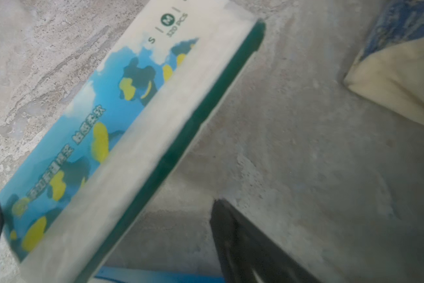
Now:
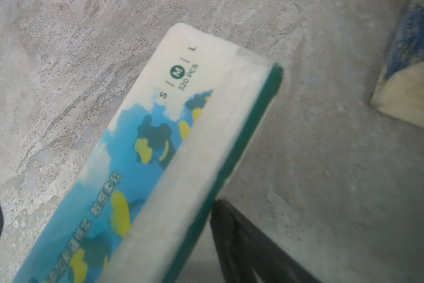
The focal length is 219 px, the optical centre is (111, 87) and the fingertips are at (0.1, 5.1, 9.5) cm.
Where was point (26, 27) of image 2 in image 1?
out of view
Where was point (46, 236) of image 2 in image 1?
[29, 160]
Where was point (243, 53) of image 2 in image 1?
[231, 7]
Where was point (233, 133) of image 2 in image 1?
[213, 79]
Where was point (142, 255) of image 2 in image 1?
[116, 178]
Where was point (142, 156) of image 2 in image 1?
[126, 93]
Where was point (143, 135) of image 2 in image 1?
[129, 75]
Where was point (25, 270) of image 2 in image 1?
[7, 186]
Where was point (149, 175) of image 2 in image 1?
[130, 110]
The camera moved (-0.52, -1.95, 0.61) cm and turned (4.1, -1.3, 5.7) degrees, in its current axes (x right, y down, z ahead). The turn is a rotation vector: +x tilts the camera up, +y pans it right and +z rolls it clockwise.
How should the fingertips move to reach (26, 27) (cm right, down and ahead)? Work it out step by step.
In image 1: out of view, so can't triangulate
Depth: about 26.1 cm
Right of the camera: about -10.1 cm
Down from the camera: about -6.6 cm
From the fingertips = (right, down, depth) - fingertips = (-10.1, -6.6, 26.1) - (0.1, 5.1, 9.5) = (-10.2, -11.7, 16.6) cm
Would closing now pinch that exact spot? no
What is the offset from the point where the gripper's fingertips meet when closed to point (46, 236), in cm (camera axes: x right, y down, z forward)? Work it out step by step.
In image 1: (29, 160)
Lens distortion: small
With the camera's turn undone = (29, 160) rotated by (-4.1, 1.3, -5.7) degrees = (41, 185)
Shift in y = 185 - 236 = -51 px
Pixels from centre = 185 - 87 = 98 px
Depth = (focal length * move down - pixels from centre * move ahead) / shift = (219 * (-1.95) - 98 * 0.61) / (-51) = (-427.05 - 59.78) / (-51) = -486.83 / (-51) = 9.5 cm
Right of the camera: about -2.8 cm
Down from the camera: about 6.1 cm
From the fingertips = (right, down, depth) - fingertips = (-2.8, 6.1, 9.5) - (0.1, 5.1, 9.5) = (-2.9, 1.0, 0.0) cm
Would closing now pinch that exact spot? maybe
